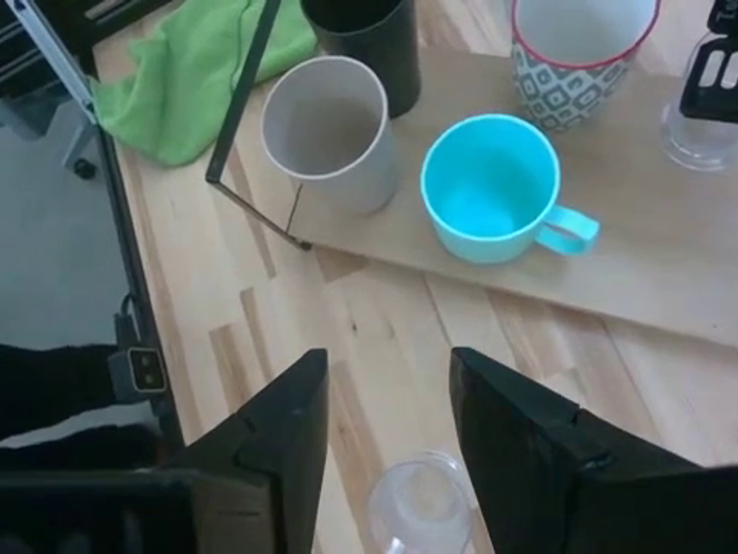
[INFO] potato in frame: Nope.
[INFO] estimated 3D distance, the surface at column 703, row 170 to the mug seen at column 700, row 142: 22 millimeters.
